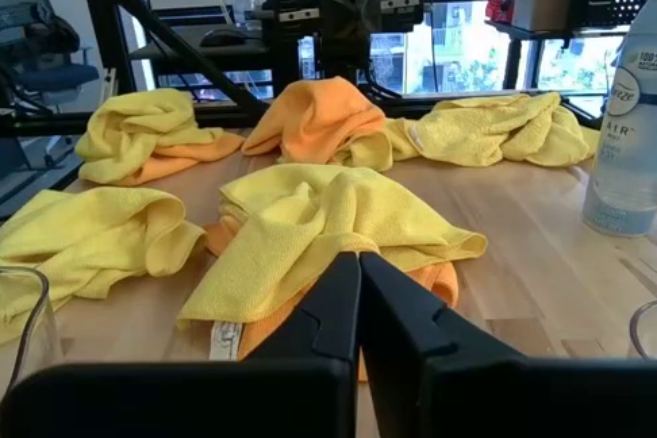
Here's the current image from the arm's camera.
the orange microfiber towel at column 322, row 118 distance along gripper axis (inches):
17.5
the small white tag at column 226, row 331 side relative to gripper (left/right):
left
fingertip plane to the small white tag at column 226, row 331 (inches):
6.1
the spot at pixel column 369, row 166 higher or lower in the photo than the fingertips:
higher
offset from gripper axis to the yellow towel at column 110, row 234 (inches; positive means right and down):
-7.8, 4.4
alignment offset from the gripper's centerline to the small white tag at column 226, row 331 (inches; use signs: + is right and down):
-3.0, 5.5
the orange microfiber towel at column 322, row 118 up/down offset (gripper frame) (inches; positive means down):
1.8
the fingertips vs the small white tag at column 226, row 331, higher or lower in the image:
higher
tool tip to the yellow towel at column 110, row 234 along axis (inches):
10.1
